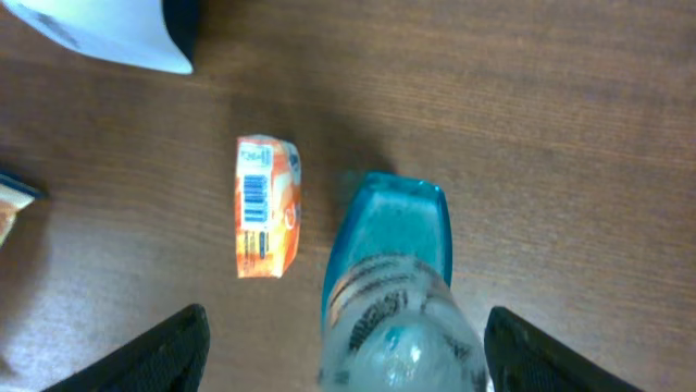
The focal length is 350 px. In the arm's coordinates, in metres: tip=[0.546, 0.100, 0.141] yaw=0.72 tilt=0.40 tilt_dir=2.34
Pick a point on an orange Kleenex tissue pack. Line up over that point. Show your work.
Orange Kleenex tissue pack: pixel (269, 170)
Going straight down, the gripper lands at: (350, 240)
Gap right in the image ≈ -0.042 m
Gap up in the image ≈ 0.045 m
Image right, in the arm's axes = (cos(yaw), sin(yaw)) = (cos(0.72), sin(0.72)) = (0.752, 0.659)
Image up, in the arm's axes = (-sin(yaw), cos(yaw)) = (-0.659, 0.752)
Move = gap right · image right + gap up · image up = -0.042 · (0.752, 0.659) + 0.045 · (-0.659, 0.752) = (-0.061, 0.006) m
Target = tip + move = (0.546, 0.100) + (-0.061, 0.006) = (0.485, 0.106) m
Distance to move = √((-0.061)² + 0.006²) = 0.061 m
Lined up before the move (within 0.02 m)? 0.061 ≥ 0.02, so no
